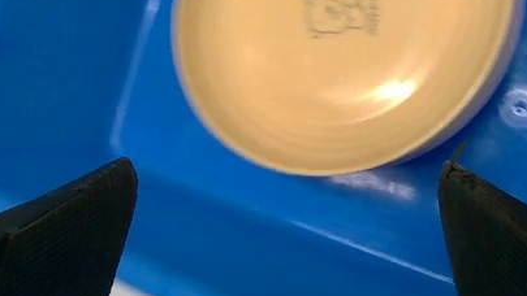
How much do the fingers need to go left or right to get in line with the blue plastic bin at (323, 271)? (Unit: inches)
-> 0.6 inches right
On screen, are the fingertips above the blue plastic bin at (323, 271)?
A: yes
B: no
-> A
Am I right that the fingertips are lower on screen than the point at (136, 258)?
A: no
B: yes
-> A
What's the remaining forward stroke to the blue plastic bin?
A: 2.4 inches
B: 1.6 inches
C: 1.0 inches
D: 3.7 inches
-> B
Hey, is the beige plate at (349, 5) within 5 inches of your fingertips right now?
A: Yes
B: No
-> B
